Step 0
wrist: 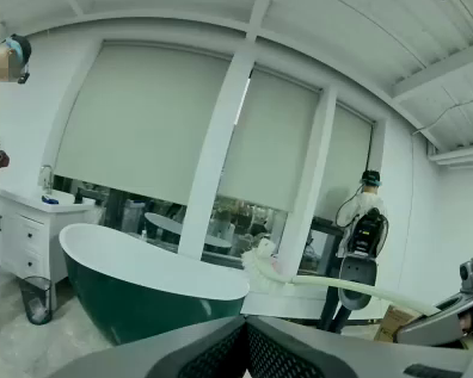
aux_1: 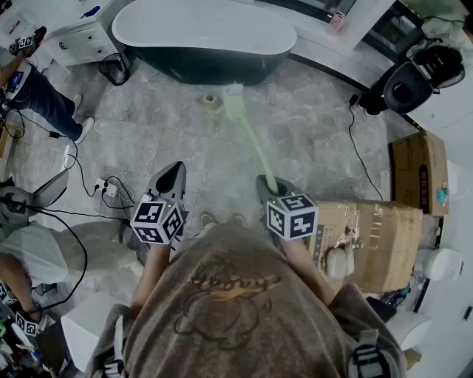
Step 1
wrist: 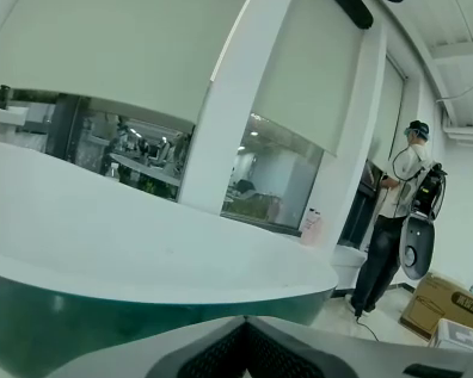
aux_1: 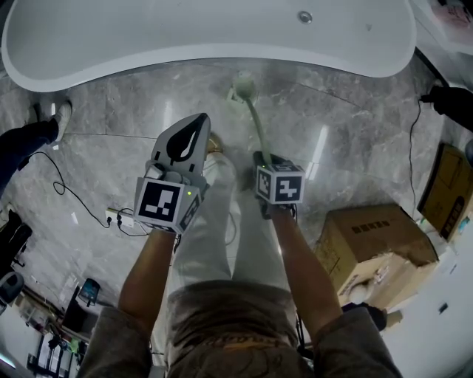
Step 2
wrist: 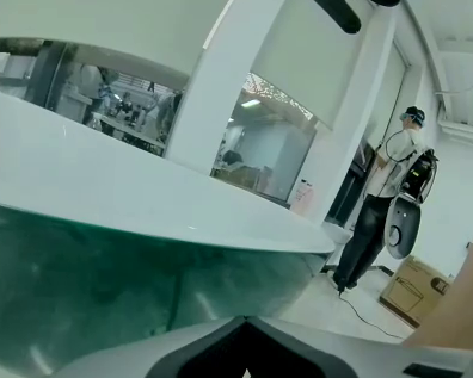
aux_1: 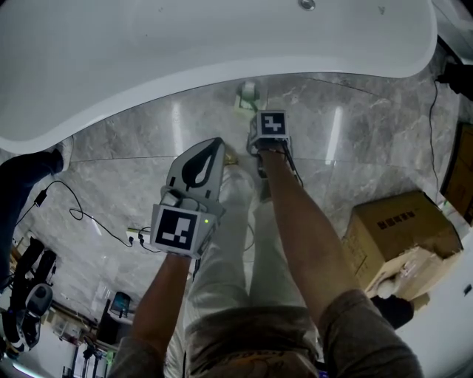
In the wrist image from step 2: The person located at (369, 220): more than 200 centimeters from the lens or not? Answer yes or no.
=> No
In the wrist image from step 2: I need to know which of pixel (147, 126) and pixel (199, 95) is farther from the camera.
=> Pixel (147, 126)
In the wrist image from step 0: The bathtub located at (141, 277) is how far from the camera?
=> 124 centimeters
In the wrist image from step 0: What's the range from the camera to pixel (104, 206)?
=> 158 centimeters
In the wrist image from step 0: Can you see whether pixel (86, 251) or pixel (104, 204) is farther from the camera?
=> Pixel (104, 204)
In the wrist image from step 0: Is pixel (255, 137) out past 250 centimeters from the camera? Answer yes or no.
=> No
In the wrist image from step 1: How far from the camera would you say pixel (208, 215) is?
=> 81 centimeters
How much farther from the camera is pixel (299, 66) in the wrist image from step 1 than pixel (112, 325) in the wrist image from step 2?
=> 93 centimeters
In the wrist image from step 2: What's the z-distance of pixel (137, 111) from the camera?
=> 107 centimeters
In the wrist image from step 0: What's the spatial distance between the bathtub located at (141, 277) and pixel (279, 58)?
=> 234 centimeters
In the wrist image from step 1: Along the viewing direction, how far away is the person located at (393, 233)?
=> 101 centimeters
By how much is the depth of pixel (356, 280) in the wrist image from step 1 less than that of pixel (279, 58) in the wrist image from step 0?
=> 45 centimeters
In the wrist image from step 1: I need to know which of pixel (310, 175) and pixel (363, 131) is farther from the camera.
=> Pixel (310, 175)
